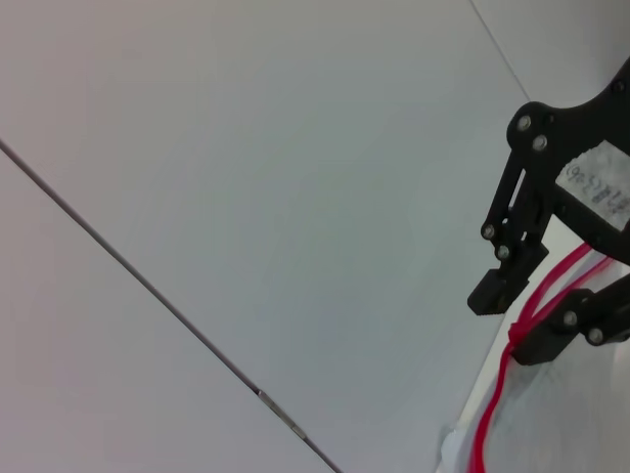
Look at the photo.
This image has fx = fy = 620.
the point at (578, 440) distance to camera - 40 cm
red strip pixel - (482, 432)
